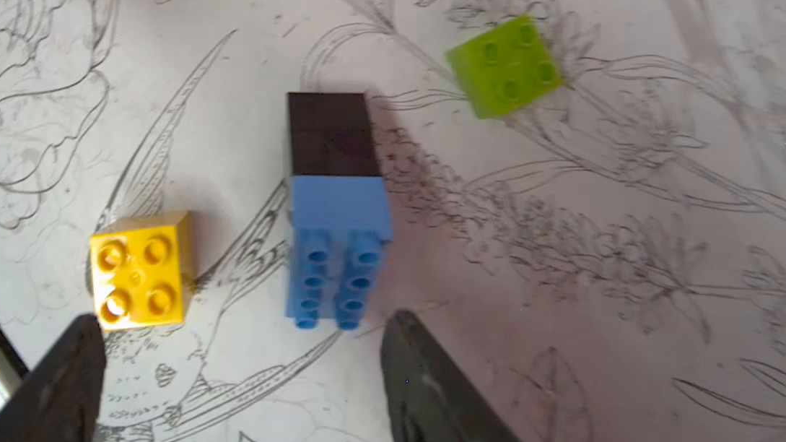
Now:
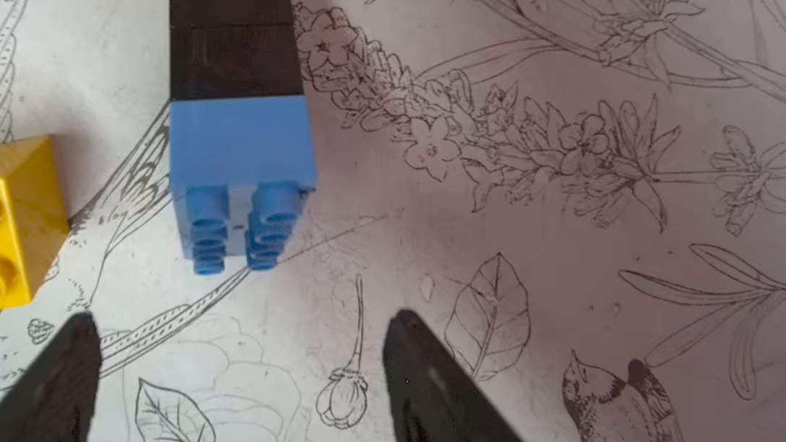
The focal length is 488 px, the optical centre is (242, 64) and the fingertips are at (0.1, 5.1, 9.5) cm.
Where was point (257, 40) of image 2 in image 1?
[347, 138]
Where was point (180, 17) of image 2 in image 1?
[294, 122]
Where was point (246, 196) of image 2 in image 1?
[343, 240]
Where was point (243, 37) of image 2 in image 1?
[338, 138]
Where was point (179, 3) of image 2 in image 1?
[294, 114]
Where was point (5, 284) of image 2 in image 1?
[168, 304]
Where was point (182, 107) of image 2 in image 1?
[297, 180]
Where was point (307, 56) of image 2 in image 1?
[380, 163]
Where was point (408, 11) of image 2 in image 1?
[457, 133]
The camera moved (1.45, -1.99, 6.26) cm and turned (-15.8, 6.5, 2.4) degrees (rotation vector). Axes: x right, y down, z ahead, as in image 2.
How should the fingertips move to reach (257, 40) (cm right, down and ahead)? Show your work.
In image 1: (347, 138)
Lens distortion: small, but non-square pixels can throw off triangulation
Estimated depth ≈ 12.2 cm
Right of the camera = (x − centre x) × depth ÷ focal length = (257 − 242) × 12.2 ÷ 488 = 0.4 cm
Down from the camera = (y − centre y) × depth ÷ focal length = (40 − 64) × 12.2 ÷ 488 = -0.6 cm
Offset = (right, down, depth) − fingertips = (0.4, -0.6, 12.2) − (0.1, 5.1, 9.5) = (0.3, -5.7, 2.7) cm
Between the fingers? no
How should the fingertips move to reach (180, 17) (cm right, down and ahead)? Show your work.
In image 1: (294, 122)
Lens distortion: small
With the camera's turn undone = (294, 122) rotated by (15.8, -6.5, -2.4) degrees = (238, -15)
Parallax in x = 238 − 180 = 58 px
Pixels from centre = 238 − 242 = -4 px
Depth = (focal length × move right − pixels from centre × move ahead) ÷ parallax = (488 × 1.45 − (-4) × 6.26) ÷ 58 = (707.6 − (-25.04)) ÷ 58 = 732.64 ÷ 58 = 12.6 cm
Right of the camera = (x − centre x) × depth ÷ focal length = (180 − 242) × 12.6 ÷ 488 = -1.6 cm
Down from the camera = (y − centre y) × depth ÷ focal length = (17 − 64) × 12.6 ÷ 488 = -1.2 cm
Offset = (right, down, depth) − fingertips = (-1.6, -1.2, 12.6) − (0.1, 5.1, 9.5) = (-1.7, -6.3, 3.1) cm
Between the fingers? no
